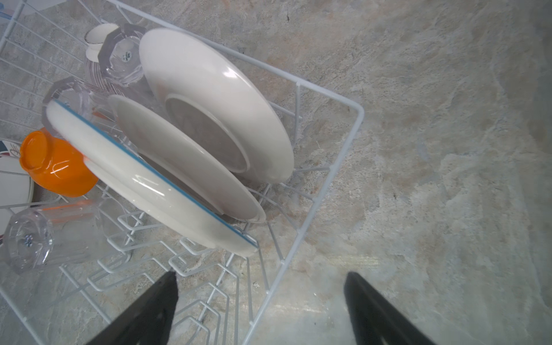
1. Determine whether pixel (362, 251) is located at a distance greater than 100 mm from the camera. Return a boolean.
True
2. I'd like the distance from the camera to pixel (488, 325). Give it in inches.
The camera sees pixel (488, 325) at a depth of 8.0 in.
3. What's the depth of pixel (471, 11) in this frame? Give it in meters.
Relative to the camera, pixel (471, 11) sits at a depth of 0.240 m.
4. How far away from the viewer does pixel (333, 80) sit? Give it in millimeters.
From the lens, pixel (333, 80) is about 269 mm away.
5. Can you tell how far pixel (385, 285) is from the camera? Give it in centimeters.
The estimated depth of pixel (385, 285) from the camera is 22.9 cm.
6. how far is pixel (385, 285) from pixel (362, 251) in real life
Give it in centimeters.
From pixel (362, 251) to pixel (385, 285) it is 4.2 cm.
